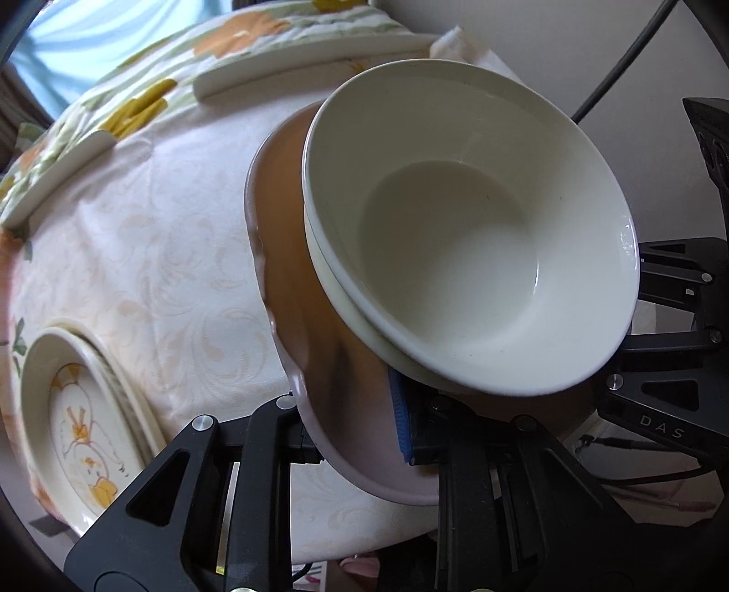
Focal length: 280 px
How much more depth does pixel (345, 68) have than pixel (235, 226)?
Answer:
1.9 in
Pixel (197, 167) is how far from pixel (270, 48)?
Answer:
5.3 in
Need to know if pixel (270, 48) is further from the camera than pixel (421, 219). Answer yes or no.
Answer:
Yes
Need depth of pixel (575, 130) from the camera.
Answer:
2.9 in
